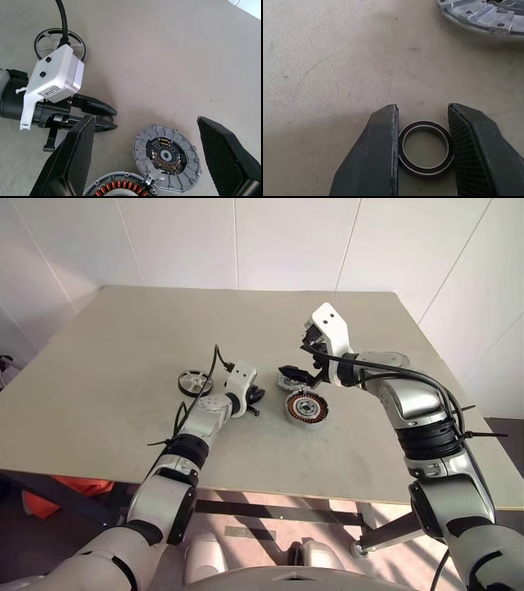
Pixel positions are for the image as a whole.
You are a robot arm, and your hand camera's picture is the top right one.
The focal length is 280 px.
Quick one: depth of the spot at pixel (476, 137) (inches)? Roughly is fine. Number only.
3

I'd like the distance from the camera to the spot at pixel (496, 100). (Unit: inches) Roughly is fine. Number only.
4

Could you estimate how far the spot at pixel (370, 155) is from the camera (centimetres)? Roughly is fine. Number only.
7

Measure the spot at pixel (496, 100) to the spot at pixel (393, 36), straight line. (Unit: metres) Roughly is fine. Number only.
0.06

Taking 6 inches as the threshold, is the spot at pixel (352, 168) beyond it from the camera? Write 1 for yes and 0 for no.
0

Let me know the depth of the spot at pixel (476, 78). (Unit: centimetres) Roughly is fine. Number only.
12

